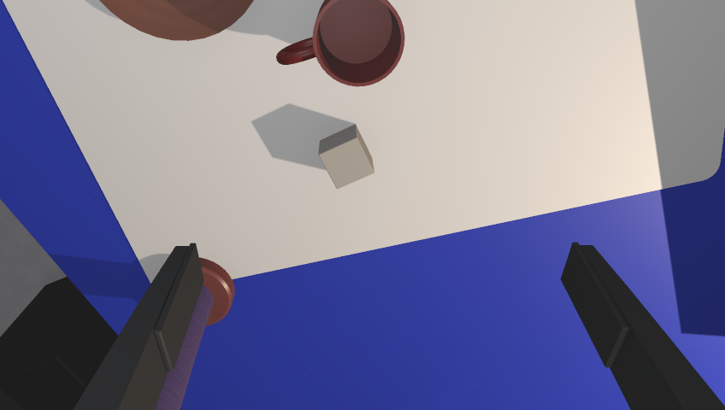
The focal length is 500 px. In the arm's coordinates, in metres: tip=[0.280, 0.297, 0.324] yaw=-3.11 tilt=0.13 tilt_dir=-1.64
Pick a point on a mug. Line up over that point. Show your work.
Mug: pixel (352, 41)
Where the gripper would land: (353, 37)
Offset right in the picture ≈ -0.001 m
Offset up in the picture ≈ -0.004 m
Picture right, in the arm's axes = (cos(yaw), sin(yaw)) = (cos(-3.11), sin(-3.11)) = (-1.000, -0.032)
Picture up, in the arm's axes = (-sin(yaw), cos(yaw)) = (0.032, -1.000)
Move = offset right * picture right + offset up * picture up = -0.001 * (-1.000, -0.032) + (-0.004) * (0.032, -1.000) = (0.001, 0.004) m
New position = tip + move = (0.280, 0.297) + (0.001, 0.004) = (0.281, 0.301) m
Length of the move = sqrt(0.001^2 + 0.004^2) = 0.004 m
Lined up to begin with (within 0.02 m)? 0.004 < 0.02, so yes
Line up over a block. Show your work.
Block: pixel (345, 156)
Where the gripper would land: (353, 37)
Offset right in the picture ≈ -0.007 m
Offset up in the picture ≈ -0.106 m
Picture right, in the arm's axes = (cos(yaw), sin(yaw)) = (cos(-3.11), sin(-3.11)) = (-1.000, -0.032)
Picture up, in the arm's axes = (-sin(yaw), cos(yaw)) = (0.032, -1.000)
Move = offset right * picture right + offset up * picture up = -0.007 * (-1.000, -0.032) + (-0.106) * (0.032, -1.000) = (0.004, 0.106) m
New position = tip + move = (0.280, 0.297) + (0.004, 0.106) = (0.284, 0.403) m
Length of the move = sqrt(0.004^2 + 0.106^2) = 0.106 m
Lined up to begin with (within 0.02 m)? 0.106 >= 0.02, so no
